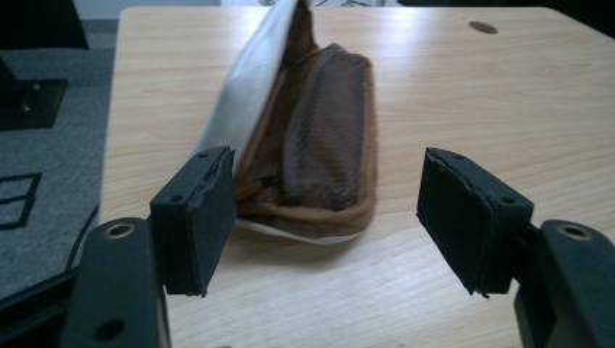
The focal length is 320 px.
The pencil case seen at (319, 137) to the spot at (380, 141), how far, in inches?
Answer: 3.9 inches.
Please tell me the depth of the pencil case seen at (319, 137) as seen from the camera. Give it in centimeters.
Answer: 21.1 centimeters.
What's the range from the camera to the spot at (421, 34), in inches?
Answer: 18.6 inches.
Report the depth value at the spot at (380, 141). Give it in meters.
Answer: 0.290 meters.
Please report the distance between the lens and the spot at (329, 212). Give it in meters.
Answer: 0.182 meters.
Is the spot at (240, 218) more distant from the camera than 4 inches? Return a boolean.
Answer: True
